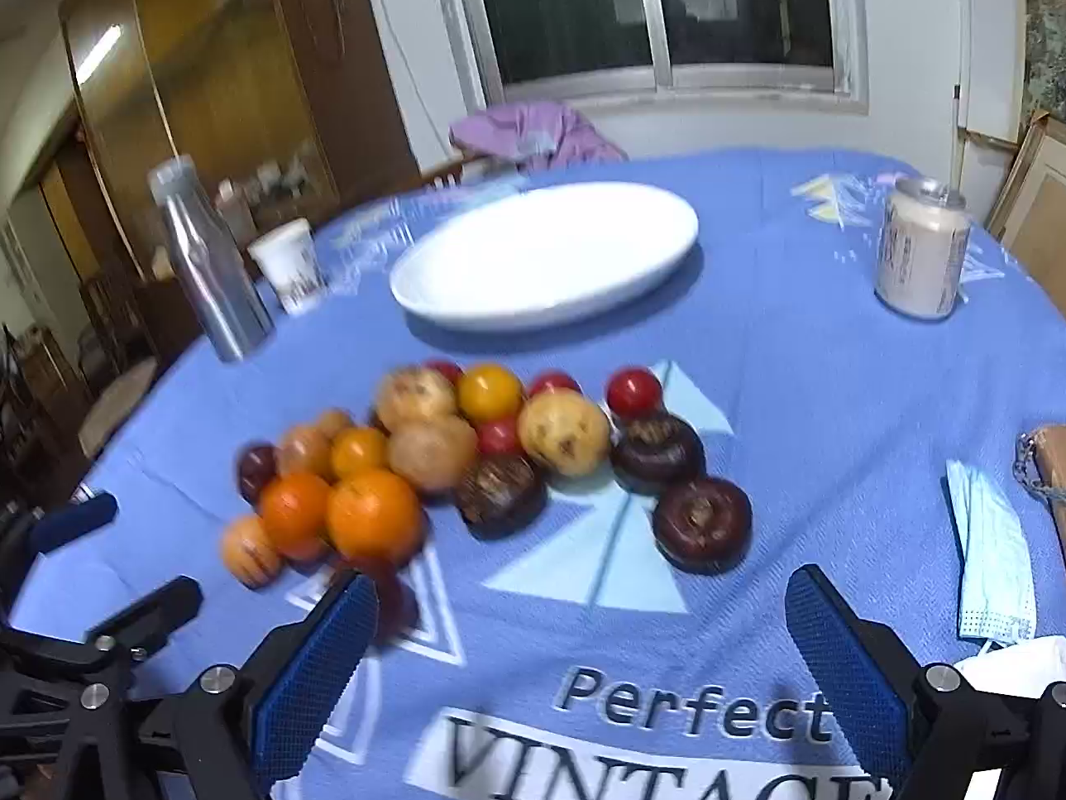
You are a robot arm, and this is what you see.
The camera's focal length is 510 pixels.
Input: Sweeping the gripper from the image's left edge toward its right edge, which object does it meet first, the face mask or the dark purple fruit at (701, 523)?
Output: the dark purple fruit
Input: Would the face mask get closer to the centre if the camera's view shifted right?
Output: yes
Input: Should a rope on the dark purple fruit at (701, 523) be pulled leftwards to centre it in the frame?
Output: yes
